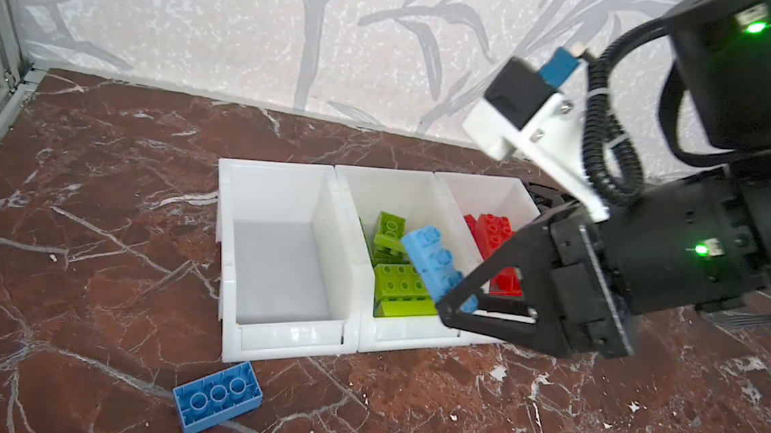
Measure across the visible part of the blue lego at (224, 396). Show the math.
Physical span ≈ 6.5 cm
Endpoints: (178, 413), (258, 384)
Apparent span = √((258 − 178)² + (413 − 384)²) = 85 px
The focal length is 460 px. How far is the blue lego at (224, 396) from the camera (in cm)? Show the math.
Depth = focal length × physical span ÷ apparent span = 460 × 6.5 ÷ 85 = 35.2 cm
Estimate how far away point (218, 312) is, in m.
0.433
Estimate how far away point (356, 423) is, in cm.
40.0
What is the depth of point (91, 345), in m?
0.386
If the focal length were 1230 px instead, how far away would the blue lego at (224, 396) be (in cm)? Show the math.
Depth = focal length × physical span ÷ apparent span = 1230 × 6.5 ÷ 85 = 94.1 cm
